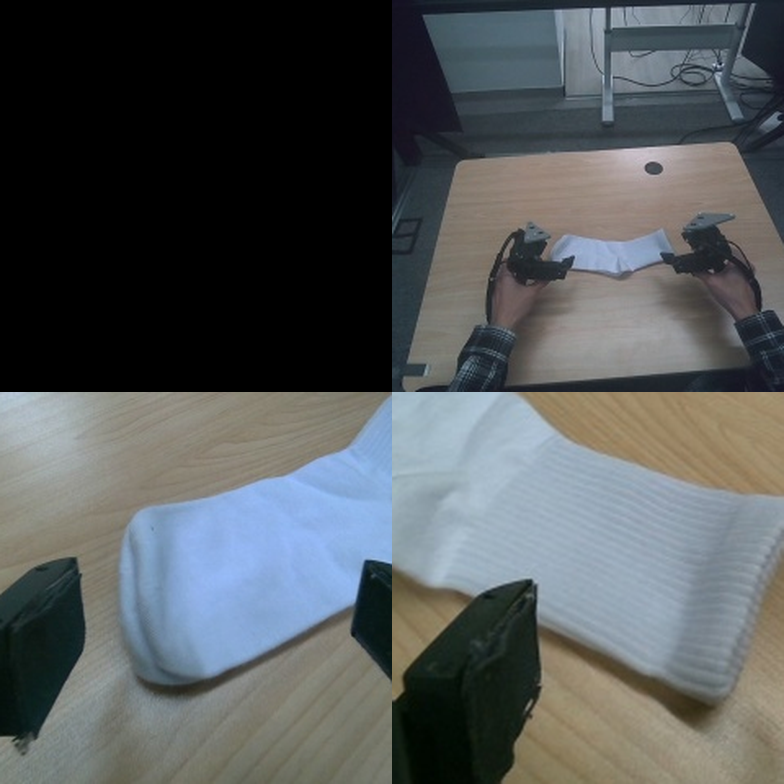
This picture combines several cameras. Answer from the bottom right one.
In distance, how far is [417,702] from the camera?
0.068 metres

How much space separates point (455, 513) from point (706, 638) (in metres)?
0.098

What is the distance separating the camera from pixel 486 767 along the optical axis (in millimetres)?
72

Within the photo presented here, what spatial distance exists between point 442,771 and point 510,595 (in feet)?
0.102

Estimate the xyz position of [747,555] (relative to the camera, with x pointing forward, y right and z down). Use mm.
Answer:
(140, 48, -10)

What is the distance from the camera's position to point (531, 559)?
167 mm

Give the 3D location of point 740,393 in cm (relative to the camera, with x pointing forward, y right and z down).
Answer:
(20.8, 6.8, -8.7)

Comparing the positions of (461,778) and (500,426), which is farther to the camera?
(500,426)

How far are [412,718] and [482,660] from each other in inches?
0.45

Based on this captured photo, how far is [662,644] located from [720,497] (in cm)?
5.7

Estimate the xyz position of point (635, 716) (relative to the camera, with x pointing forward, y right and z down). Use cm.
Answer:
(14.8, 1.5, 3.9)

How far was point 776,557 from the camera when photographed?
0.140 metres

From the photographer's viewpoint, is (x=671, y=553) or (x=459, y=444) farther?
(x=459, y=444)

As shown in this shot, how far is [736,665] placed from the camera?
0.425 feet

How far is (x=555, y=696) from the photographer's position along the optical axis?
0.508 feet

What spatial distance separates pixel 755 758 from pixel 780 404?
15.0 cm

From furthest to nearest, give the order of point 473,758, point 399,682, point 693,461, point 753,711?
point 693,461
point 399,682
point 753,711
point 473,758

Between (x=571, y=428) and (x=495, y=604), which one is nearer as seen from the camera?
(x=495, y=604)

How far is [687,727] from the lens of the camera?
14.4 centimetres

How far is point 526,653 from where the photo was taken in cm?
8.8

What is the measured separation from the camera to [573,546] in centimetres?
16.7

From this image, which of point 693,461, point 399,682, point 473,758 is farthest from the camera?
point 693,461

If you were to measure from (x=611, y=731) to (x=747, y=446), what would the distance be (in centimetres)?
12.6
